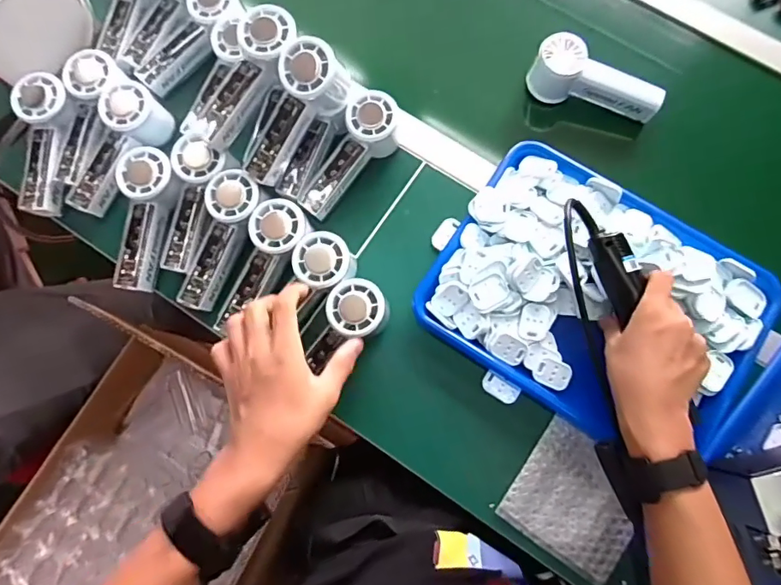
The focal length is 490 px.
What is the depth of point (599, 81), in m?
0.564
